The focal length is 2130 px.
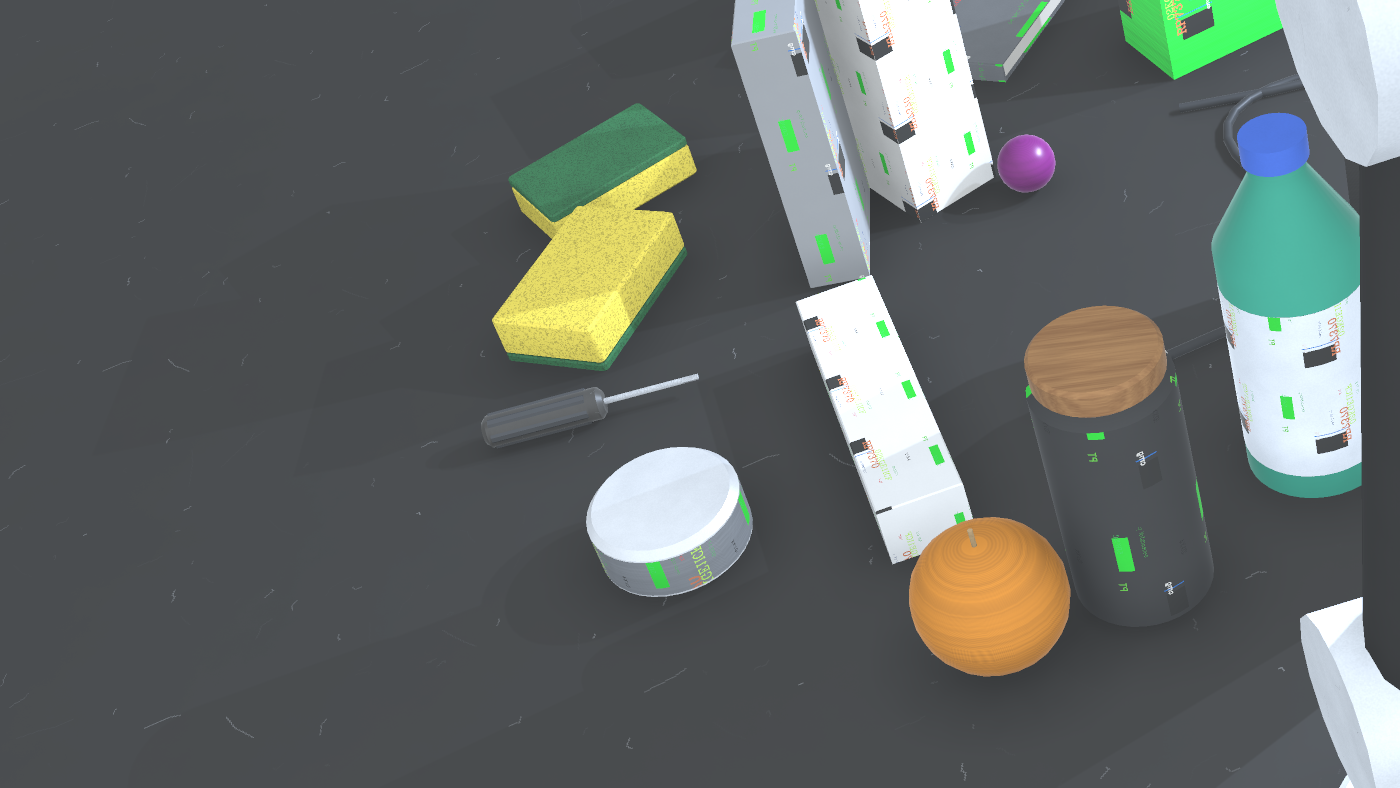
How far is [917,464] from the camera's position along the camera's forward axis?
1.088m

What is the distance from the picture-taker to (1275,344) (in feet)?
3.234

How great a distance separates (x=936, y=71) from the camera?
4.116 ft

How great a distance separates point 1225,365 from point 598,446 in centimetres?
35.5

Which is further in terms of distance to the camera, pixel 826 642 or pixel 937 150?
pixel 937 150

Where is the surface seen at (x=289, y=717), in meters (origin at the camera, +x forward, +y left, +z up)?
(1.139, 0.219, -0.173)

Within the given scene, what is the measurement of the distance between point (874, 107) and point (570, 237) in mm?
211

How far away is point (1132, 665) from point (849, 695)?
0.448 feet

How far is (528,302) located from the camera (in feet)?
4.266

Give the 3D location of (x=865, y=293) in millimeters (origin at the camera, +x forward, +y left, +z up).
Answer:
(1205, -93, 57)

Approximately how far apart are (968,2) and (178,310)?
0.582 m

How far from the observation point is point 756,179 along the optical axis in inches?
54.73

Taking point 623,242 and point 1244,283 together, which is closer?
point 1244,283

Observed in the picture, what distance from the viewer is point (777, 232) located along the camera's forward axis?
133.9 centimetres

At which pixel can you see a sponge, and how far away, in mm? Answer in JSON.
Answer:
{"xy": [590, 287], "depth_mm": 1293}

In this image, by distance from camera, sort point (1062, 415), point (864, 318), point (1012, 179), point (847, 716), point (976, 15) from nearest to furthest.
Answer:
point (1062, 415) → point (847, 716) → point (864, 318) → point (1012, 179) → point (976, 15)

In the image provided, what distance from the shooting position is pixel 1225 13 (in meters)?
1.324

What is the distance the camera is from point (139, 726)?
1.168m

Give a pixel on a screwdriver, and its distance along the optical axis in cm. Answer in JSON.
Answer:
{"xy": [556, 414], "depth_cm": 124.0}
